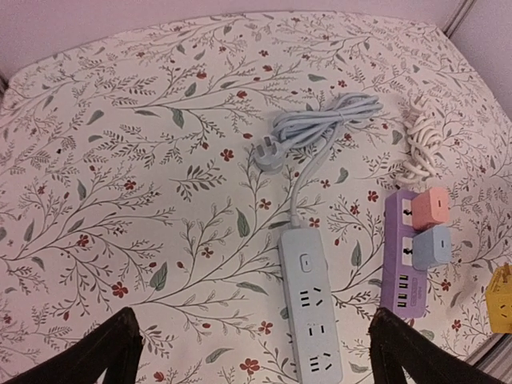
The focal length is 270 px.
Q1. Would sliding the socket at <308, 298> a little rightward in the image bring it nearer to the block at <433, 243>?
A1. Yes

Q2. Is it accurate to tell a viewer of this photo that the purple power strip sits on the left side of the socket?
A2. No

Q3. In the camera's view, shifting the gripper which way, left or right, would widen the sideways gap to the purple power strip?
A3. Left

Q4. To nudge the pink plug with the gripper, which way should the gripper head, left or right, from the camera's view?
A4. Right

